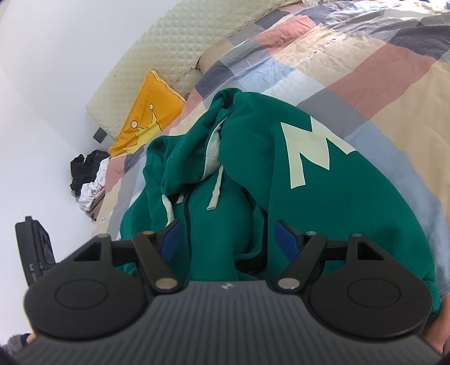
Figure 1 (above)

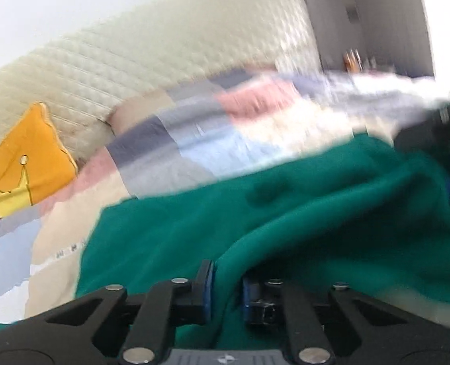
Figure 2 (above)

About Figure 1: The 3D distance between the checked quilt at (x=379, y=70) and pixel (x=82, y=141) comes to 1918 mm.
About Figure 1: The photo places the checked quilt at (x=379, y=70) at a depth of 313 mm.
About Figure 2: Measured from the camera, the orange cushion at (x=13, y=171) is 814 mm away.
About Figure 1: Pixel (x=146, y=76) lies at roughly 1051 mm from the camera.
